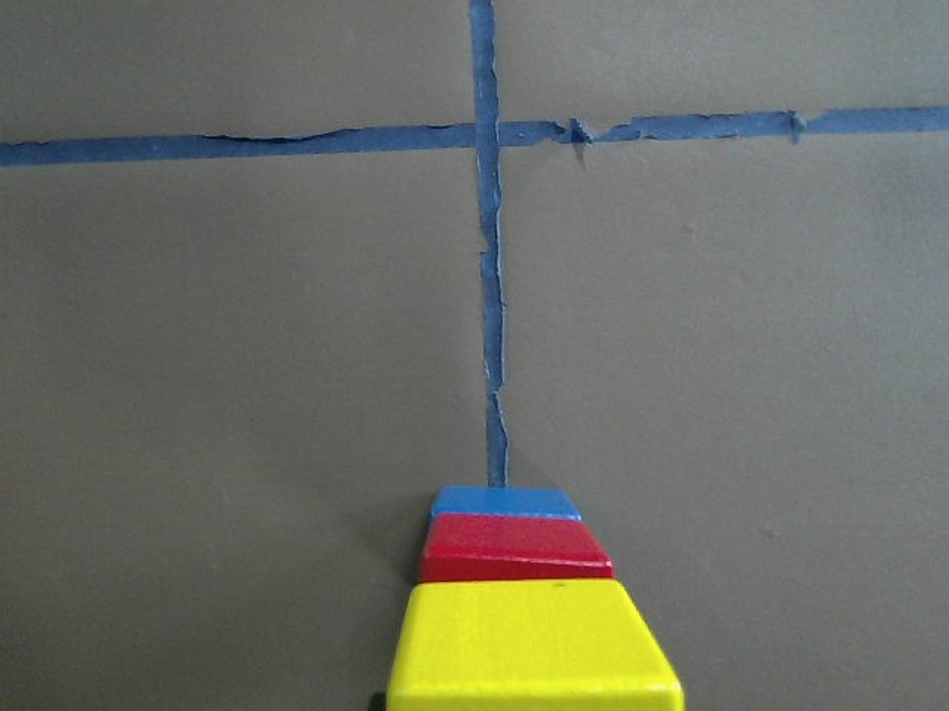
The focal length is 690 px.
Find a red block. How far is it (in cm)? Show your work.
Position in the image: (469, 547)
Opposite edges: (424, 548), (602, 548)
Apparent size = 602 - 424 = 178 px
Physical size ~ 5.1 cm
Depth = focal length * physical size / apparent size = 690 * 5.1 / 178 = 19.8 cm
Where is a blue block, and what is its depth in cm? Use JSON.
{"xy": [455, 499], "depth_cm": 24.9}
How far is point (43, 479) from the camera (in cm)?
27.7
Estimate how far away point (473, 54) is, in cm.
28.2
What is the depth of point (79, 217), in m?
0.279
